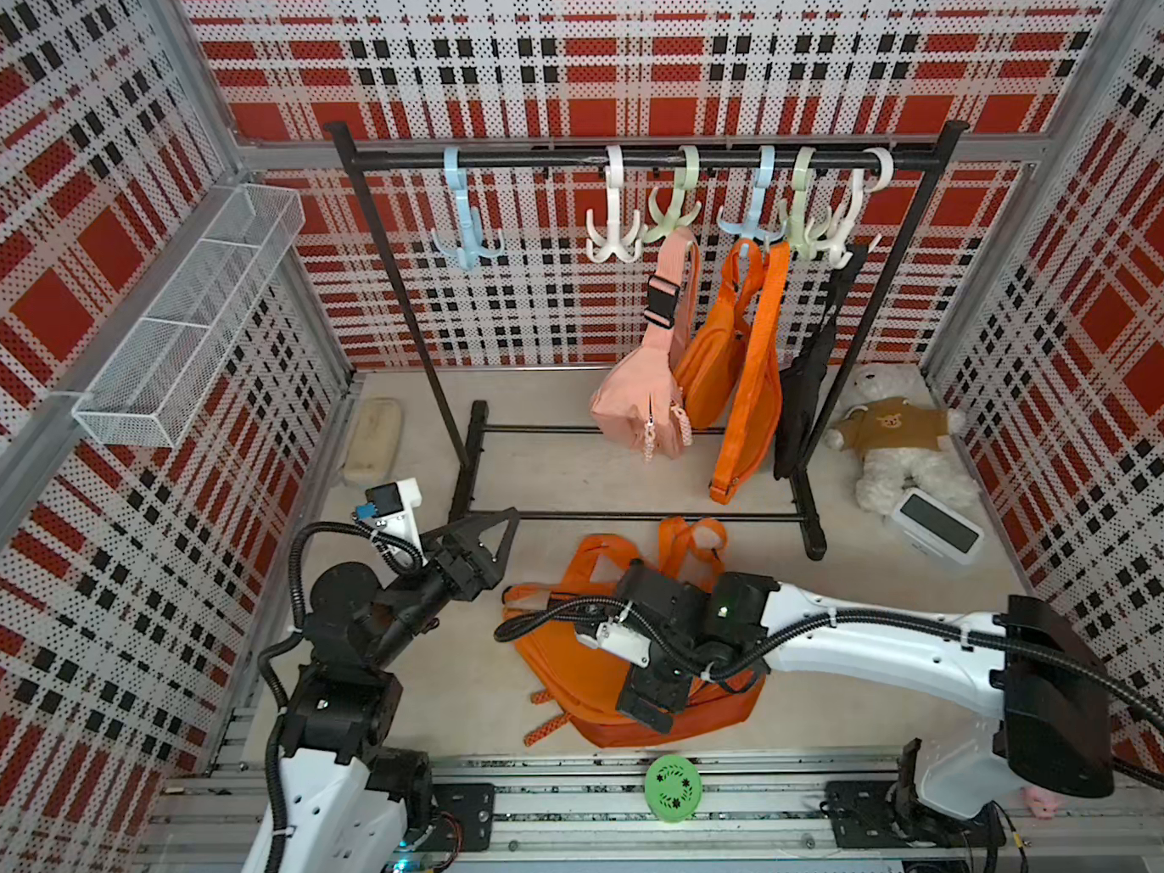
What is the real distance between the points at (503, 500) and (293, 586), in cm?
53.9
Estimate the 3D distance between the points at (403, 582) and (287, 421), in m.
0.604
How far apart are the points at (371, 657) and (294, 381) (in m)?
0.733
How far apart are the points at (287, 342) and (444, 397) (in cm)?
37.5
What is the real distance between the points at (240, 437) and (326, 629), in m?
0.568
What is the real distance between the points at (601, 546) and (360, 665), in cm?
48.5
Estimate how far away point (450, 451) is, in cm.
102.5
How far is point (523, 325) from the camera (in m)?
1.219
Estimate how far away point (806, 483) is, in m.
1.051
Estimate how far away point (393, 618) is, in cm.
60.0
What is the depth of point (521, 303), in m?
1.173
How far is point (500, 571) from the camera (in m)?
0.636
